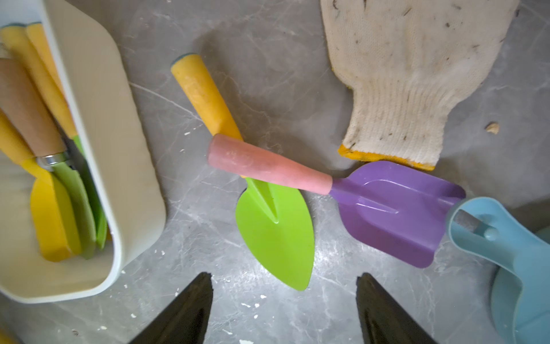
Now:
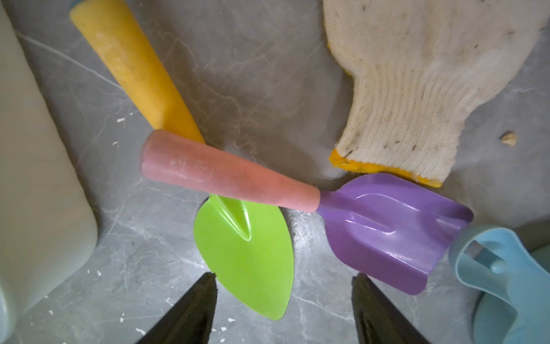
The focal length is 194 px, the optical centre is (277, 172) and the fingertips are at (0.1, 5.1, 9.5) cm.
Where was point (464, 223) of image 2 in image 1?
[458, 200]
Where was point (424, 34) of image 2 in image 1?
[404, 54]
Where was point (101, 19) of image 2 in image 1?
[188, 67]
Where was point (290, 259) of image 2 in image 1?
[311, 239]
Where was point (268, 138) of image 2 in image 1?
[291, 140]
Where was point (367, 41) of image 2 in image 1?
[361, 64]
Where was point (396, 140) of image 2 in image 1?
[389, 132]
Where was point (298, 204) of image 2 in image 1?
[314, 186]
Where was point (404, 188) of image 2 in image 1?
[403, 172]
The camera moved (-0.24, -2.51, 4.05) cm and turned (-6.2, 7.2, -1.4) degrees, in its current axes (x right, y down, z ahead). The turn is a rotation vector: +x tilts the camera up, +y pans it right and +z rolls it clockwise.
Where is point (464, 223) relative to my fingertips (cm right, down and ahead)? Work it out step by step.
Same point in image 1: (458, 200)
Lens distortion: small
With the camera's turn undone = (458, 200) rotated by (6.2, -7.2, 1.4) degrees = (415, 181)
Parallax in x = 415 − 464 = -49 px
Pixels from centre = 415 − 277 = 138 px
Depth = (focal length × move right − pixels from centre × move ahead) ÷ parallax = (194 × (-0.24) − 138 × 4.05) ÷ (-49) = (-46.56 − 558.9) ÷ (-49) = -605.46 ÷ (-49) = 12.4 cm
Right of the camera ≈ 12.0 cm
Down from the camera ≈ 3.1 cm
From the fingertips = (right, down, depth) − fingertips = (12.0, 3.1, 12.4) − (0.1, 5.1, 9.5) = (11.9, -2.0, 2.9) cm
Between the fingers? no
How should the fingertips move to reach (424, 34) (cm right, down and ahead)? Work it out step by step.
Same point in image 1: (404, 54)
Lens distortion: small
With the camera's turn undone = (404, 54) rotated by (6.2, -7.2, 1.4) degrees = (382, 36)
Parallax in x = 382 − 424 = -42 px
Pixels from centre = 382 − 277 = 105 px
Depth = (focal length × move right − pixels from centre × move ahead) ÷ parallax = (194 × (-0.24) − 105 × 4.05) ÷ (-42) = (-46.56 − 425.25) ÷ (-42) = -471.81 ÷ (-42) = 11.2 cm
Right of the camera ≈ 8.5 cm
Down from the camera ≈ -7.5 cm
From the fingertips = (right, down, depth) − fingertips = (8.5, -7.5, 11.2) − (0.1, 5.1, 9.5) = (8.4, -12.6, 1.7) cm
Between the fingers? no
